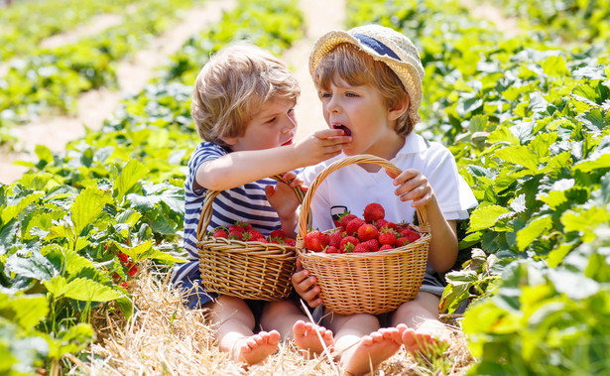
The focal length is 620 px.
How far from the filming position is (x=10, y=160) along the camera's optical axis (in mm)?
7258

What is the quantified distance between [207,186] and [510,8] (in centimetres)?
1265

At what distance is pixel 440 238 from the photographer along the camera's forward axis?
2836 mm

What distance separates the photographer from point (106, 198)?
9.19 ft

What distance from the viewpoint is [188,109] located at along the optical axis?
234 inches

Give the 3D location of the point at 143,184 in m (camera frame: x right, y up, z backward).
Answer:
(-0.97, 0.02, -3.72)

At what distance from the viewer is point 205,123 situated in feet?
11.0

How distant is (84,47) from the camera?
11.9 m

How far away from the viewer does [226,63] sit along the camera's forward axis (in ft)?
10.7

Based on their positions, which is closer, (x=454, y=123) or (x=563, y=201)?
(x=563, y=201)

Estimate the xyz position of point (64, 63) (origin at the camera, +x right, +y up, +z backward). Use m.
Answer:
(-4.09, 2.11, -10.53)

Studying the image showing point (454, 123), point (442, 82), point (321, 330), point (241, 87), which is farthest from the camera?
point (442, 82)

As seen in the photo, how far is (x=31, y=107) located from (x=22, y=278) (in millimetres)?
7347

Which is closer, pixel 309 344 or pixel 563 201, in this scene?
pixel 563 201

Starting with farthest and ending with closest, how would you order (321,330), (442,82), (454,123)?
(442,82) → (454,123) → (321,330)

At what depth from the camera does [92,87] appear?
35.7 feet

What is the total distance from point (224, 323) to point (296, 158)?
32.7 inches

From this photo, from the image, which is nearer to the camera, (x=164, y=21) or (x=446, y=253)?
(x=446, y=253)

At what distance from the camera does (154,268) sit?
135 inches

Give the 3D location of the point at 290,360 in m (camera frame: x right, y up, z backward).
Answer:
(-0.06, -0.71, -2.55)

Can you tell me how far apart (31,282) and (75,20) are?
20.0 meters

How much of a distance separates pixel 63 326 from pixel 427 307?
59.4 inches

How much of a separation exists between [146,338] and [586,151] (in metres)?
1.94
